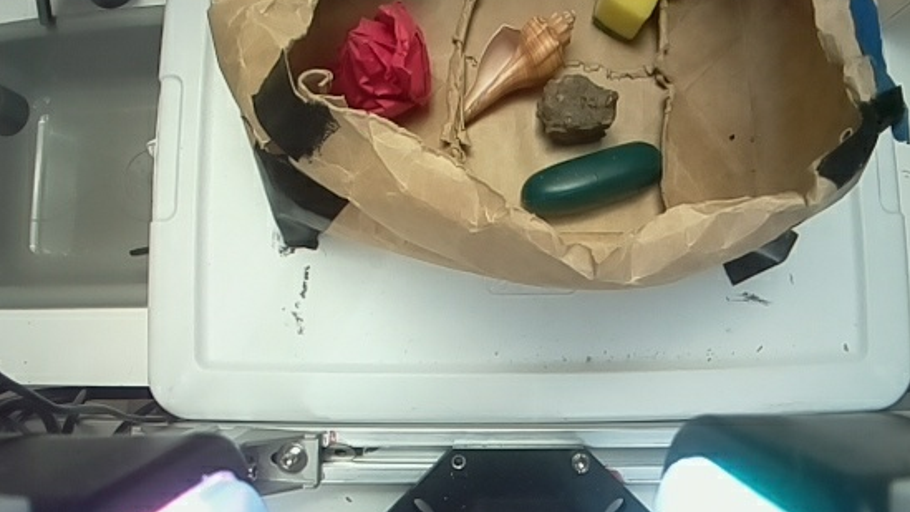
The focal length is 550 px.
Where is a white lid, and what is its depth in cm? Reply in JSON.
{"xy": [531, 350], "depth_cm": 28.3}
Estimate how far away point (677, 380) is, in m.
0.28
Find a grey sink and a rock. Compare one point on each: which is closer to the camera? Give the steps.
Grey sink: at (43, 186), depth: about 38.7 cm
Rock: at (574, 108), depth: about 26.1 cm
Depths: 26.1 < 38.7
Answer: rock
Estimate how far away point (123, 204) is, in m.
0.38
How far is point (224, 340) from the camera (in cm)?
29.0
